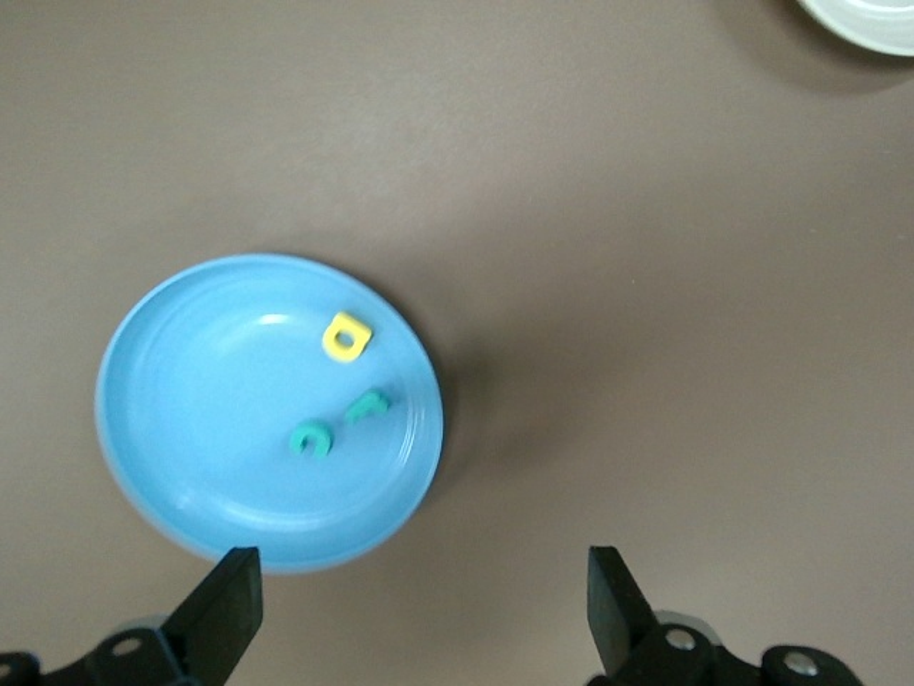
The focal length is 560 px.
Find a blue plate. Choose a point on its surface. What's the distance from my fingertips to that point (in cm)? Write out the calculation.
Where the fingertips would meet: pixel (426, 558), depth ≈ 16.4 cm
Blue plate: pixel (217, 378), depth ≈ 33.0 cm
Ahead = object depth − fingertip depth = 33.0 − 16.4 = 16.6 cm
Right of the fingertips ≈ -13.5 cm
Down from the fingertips ≈ -4.5 cm
Straight-line distance = √(ahead² + right² + down²) = √(16.6² + (-13.5)² + (-4.5)²) = 21.9 cm
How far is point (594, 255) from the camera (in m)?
0.332
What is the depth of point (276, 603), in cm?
38.1
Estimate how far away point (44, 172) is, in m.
0.302
